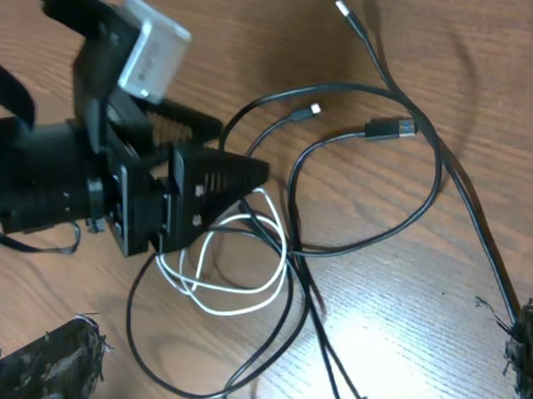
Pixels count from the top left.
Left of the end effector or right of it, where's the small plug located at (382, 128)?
right
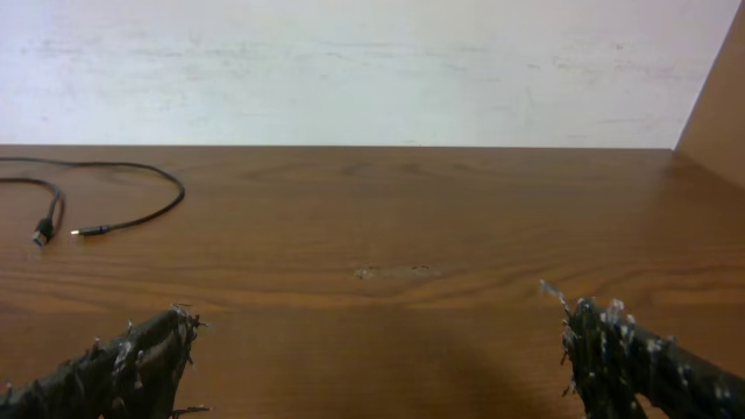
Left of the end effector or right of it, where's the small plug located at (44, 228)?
left
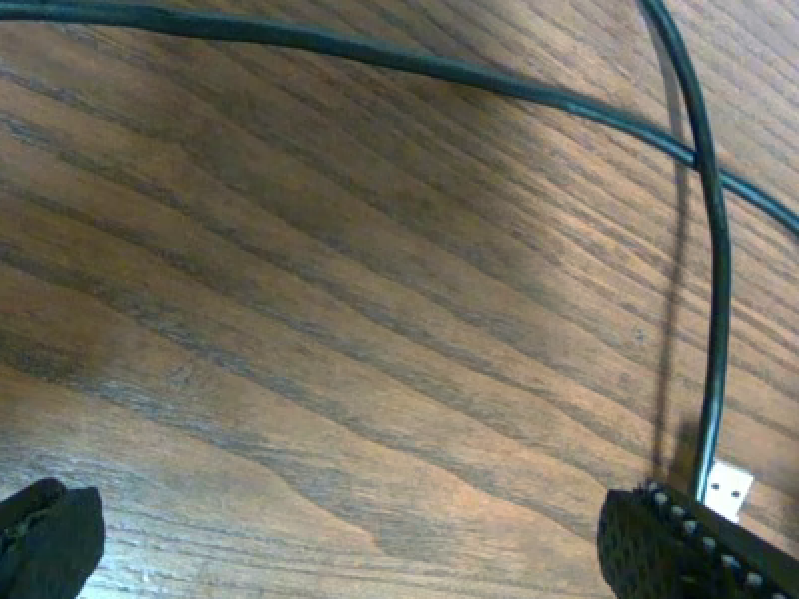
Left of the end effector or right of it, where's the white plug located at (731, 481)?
right
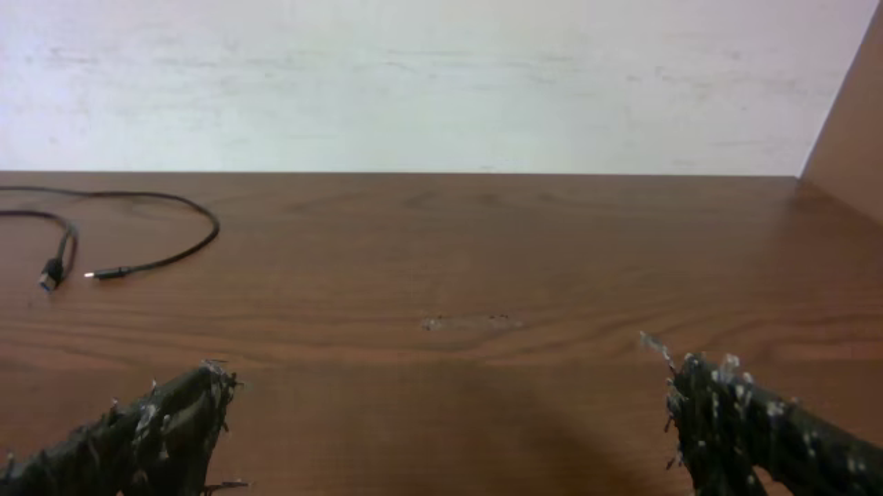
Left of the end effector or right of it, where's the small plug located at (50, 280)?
left
